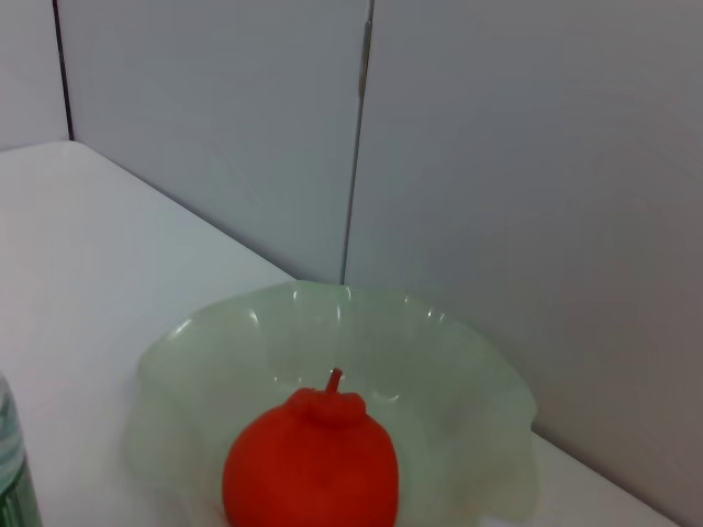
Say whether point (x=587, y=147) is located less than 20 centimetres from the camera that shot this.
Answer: No
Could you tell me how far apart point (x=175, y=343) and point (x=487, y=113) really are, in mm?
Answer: They're about 220 millimetres apart.
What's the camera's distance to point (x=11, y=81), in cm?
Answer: It's 66.2 centimetres away.
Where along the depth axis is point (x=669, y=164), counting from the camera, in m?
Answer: I'd say 0.318 metres.
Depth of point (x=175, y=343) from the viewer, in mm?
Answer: It's about 382 millimetres away.
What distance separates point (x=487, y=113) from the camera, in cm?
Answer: It's about 37.6 centimetres away.
